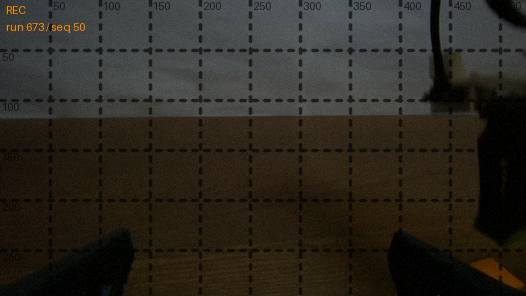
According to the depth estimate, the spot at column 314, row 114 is 70 centimeters from the camera.
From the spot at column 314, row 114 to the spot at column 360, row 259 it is 45 centimeters.
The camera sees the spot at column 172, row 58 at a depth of 57 centimeters.
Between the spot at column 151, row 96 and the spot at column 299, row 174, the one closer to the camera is the spot at column 299, row 174.
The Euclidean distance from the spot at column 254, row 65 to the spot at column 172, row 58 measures 18 centimeters.
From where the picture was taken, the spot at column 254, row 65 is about 61 centimeters away.
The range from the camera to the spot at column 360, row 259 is 31 centimeters.
